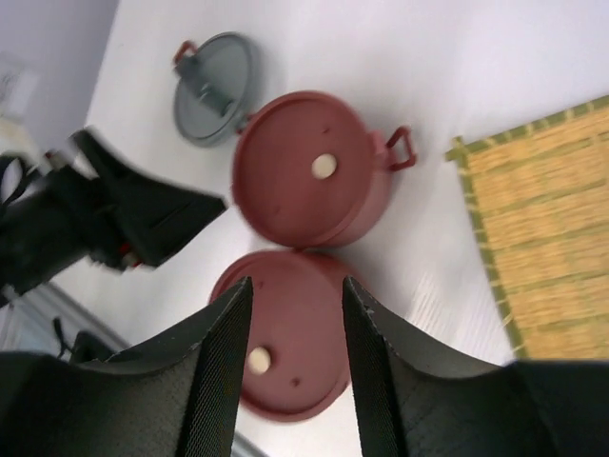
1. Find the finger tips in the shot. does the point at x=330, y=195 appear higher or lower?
Higher
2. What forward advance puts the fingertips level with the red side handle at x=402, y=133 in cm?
About 21.1 cm
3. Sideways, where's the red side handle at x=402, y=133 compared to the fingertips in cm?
Right by 9.6 cm
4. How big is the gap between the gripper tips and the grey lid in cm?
About 32.7 cm
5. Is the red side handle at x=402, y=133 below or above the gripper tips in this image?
Above
